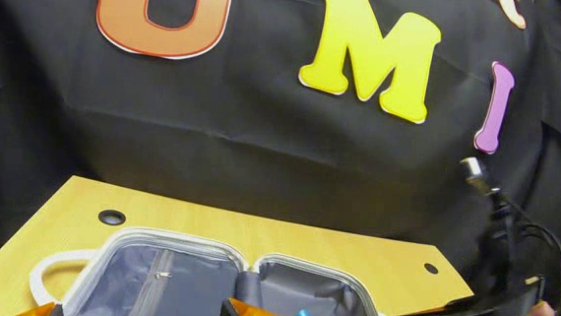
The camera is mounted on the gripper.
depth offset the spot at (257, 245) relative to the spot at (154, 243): 20.4 centimeters
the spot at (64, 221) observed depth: 41.3 centimeters
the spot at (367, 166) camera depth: 74.6 centimeters
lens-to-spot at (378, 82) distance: 68.7 centimeters
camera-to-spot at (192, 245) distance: 42.3 centimeters
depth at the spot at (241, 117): 63.6 centimeters
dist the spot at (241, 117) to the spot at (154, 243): 34.7 centimeters
